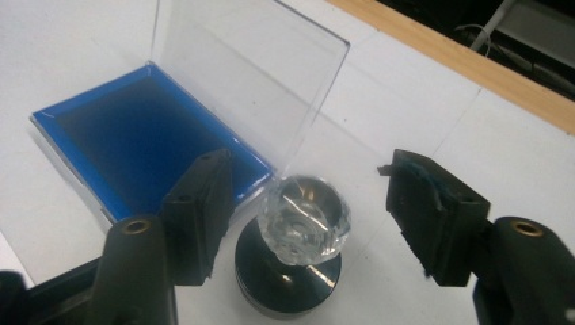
### How broad is the crystal knob, in meters? Just the number.
0.032

### Camera distance of the crystal knob, in meters? Just the number.
0.104

